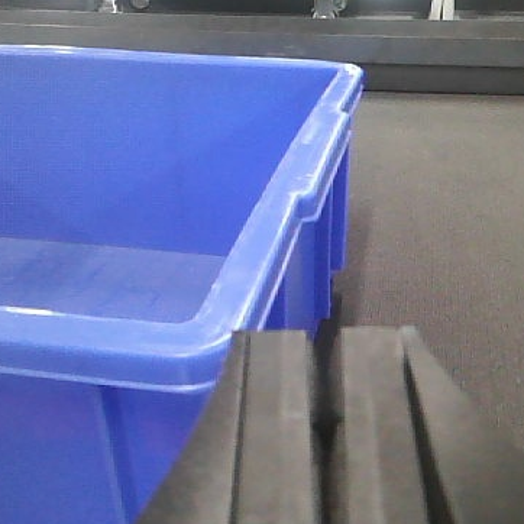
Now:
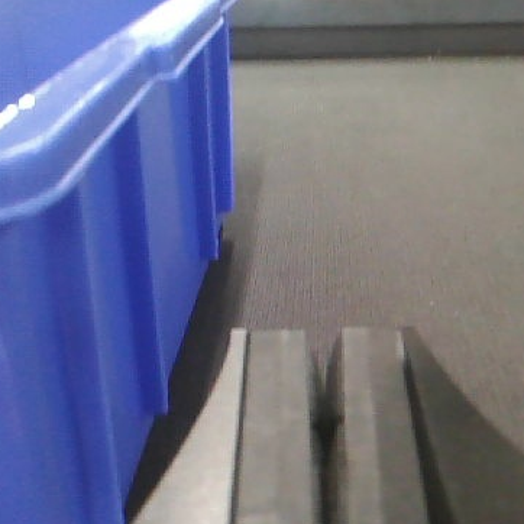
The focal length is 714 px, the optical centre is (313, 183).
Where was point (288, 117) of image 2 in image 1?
[395, 163]
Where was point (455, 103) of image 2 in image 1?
out of view
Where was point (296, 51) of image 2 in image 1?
[405, 86]
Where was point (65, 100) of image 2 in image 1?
[246, 274]
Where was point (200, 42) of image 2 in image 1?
[333, 165]
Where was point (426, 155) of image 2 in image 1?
out of view
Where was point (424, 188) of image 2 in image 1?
[520, 255]
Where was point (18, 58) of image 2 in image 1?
[171, 127]
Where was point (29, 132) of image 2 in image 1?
[227, 314]
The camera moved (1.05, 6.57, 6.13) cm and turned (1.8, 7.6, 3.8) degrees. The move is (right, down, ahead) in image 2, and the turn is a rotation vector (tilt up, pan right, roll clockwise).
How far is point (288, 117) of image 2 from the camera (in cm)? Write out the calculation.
In image 1: (395, 163)
Lens distortion: small
With the camera's turn undone = (395, 163) rotated by (-1.8, -7.6, -3.8) degrees = (299, 183)
Shift in y = 183 - 117 = 66 px
Pixels from centre = 183 - 183 = 0 px
Depth = (focal length * move down - pixels from centre * move ahead) / shift = (714 * 6.57 - 0 * 6.13) / 66 = (4690.98 - 0) / 66 = 4690.98 / 66 = 71.1 cm
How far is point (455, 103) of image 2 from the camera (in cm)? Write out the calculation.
In image 1: out of view, so can't triangulate
Depth: about 73.8 cm
